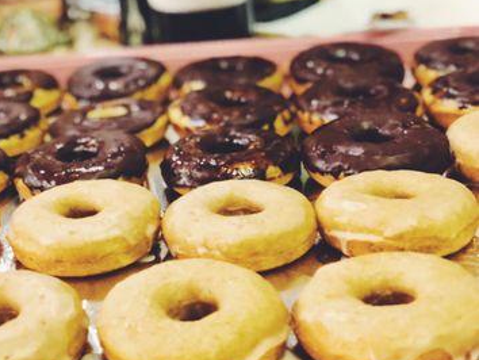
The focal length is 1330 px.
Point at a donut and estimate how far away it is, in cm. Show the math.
Pixel: (192, 326)
Edges: (98, 328), (287, 324)
Apparent size = √((287 - 98)² + (328 - 324)²) = 189 px
Actual size ≈ 8.6 cm
Distance from the camera = focal length · actual size / apparent size = 1330 · 8.6 / 189 = 60.5 cm
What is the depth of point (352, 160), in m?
0.709
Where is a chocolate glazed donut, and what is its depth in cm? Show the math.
Pixel: (374, 146)
Edges: (302, 150), (448, 141)
Apparent size = √((448 - 302)² + (150 - 141)²) = 146 px
Actual size ≈ 7.9 cm
Distance from the camera = focal length · actual size / apparent size = 1330 · 7.9 / 146 = 72.0 cm
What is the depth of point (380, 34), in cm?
87.3
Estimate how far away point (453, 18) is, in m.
0.901
